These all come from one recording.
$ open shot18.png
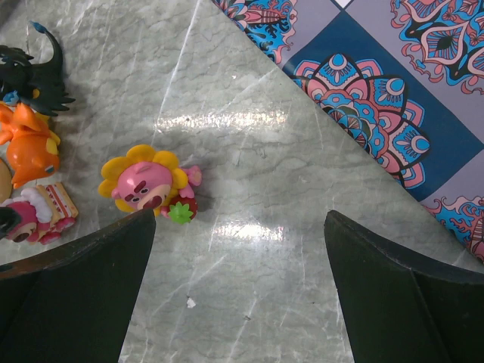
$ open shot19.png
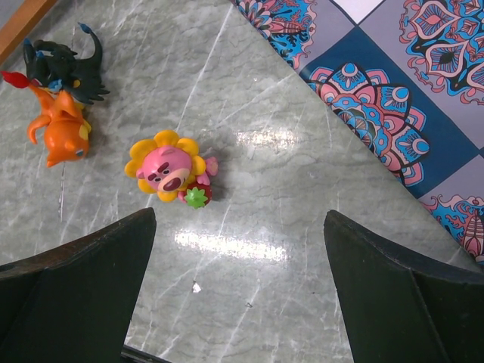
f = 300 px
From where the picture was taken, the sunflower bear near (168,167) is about 0.21 metres away.
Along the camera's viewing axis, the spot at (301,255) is 0.22 metres out.
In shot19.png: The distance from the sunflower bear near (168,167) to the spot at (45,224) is 0.21 metres.
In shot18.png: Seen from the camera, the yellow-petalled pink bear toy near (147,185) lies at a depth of 0.19 metres.
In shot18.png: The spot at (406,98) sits 0.18 metres from the camera.
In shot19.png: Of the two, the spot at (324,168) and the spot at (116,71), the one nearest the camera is the spot at (324,168).
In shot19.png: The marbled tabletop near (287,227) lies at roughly 0.23 metres from the camera.
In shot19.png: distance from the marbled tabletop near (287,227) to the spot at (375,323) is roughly 0.14 metres
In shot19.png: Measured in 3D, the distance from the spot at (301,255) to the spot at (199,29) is 0.21 metres.
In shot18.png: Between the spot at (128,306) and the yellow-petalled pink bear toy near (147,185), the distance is 0.09 metres.
